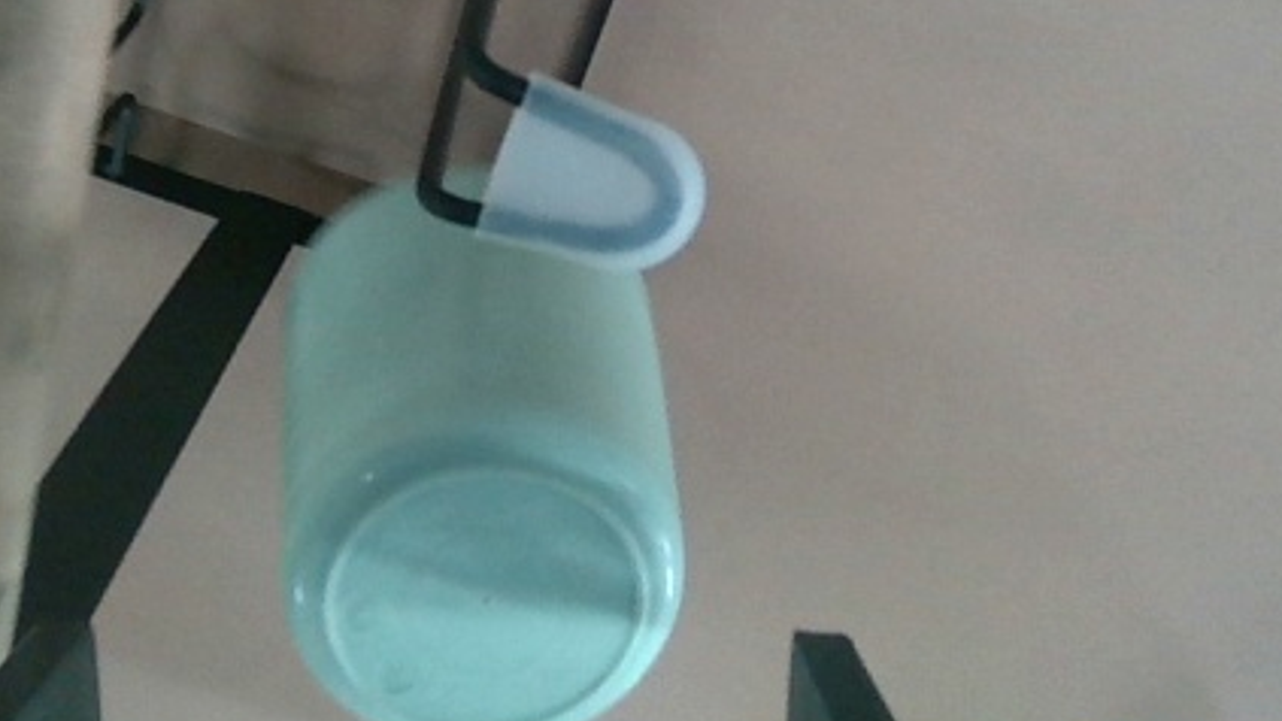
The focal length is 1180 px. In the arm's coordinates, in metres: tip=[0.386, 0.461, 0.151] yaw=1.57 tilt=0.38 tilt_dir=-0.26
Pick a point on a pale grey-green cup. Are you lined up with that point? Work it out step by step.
Pale grey-green cup: at (483, 504)
Where the gripper would land: (465, 617)
Gap right in the picture ≈ 0.003 m
Gap up in the picture ≈ 0.018 m
Picture right, in the arm's axes = (cos(yaw), sin(yaw)) = (cos(1.57), sin(1.57)) = (0.001, 1.000)
Picture up, in the arm's axes = (-sin(yaw), cos(yaw)) = (-1.000, 0.001)
Move = gap right × picture right + gap up × picture up = 0.003 × (0.001, 1.000) + 0.018 × (-1.000, 0.001) = (-0.018, 0.003) m
Target = tip + move = (0.386, 0.461) + (-0.018, 0.003) = (0.368, 0.464) m
Length of the move = √((-0.018)² + 0.003²) = 0.018 m
Lined up (within 0.02 m)? 0.018 < 0.02, so yes
